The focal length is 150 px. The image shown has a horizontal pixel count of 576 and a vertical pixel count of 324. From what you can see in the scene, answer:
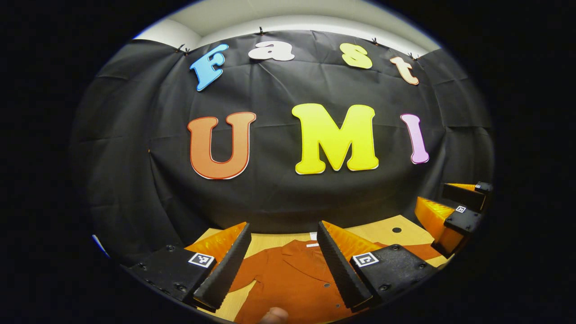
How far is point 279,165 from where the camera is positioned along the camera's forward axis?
49.6 centimetres

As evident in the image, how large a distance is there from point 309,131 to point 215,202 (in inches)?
19.27

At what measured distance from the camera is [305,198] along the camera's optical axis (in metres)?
0.508

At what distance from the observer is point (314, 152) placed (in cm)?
49.8

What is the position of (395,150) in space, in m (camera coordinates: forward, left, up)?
(0.495, -0.479, 0.073)

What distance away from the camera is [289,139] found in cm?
49.9

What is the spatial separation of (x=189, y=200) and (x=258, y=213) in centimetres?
33.8

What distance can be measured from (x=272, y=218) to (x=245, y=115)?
46.4 cm

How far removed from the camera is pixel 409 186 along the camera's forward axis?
514 mm

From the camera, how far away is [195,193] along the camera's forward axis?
20.32 inches

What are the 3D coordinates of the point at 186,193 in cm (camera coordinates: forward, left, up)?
(52.3, 44.7, -14.5)

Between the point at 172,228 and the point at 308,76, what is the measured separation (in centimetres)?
108.0

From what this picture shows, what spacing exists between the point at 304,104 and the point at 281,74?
20.1 cm

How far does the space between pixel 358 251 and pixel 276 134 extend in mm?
474

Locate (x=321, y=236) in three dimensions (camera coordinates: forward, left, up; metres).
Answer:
(0.121, -0.033, -0.079)

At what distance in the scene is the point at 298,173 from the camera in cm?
49.5

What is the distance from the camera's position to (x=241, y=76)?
19.81 inches

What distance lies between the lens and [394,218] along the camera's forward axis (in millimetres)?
561
